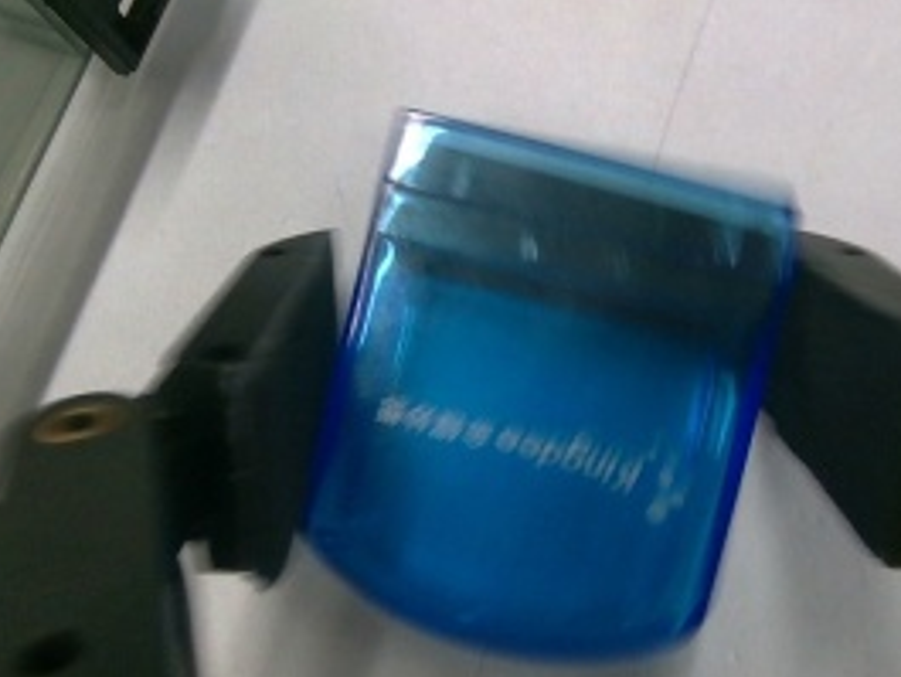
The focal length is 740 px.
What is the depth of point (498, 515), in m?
0.08
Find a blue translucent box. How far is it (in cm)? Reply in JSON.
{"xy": [549, 437], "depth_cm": 8.5}
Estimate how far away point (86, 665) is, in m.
0.05
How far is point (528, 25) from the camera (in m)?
0.12
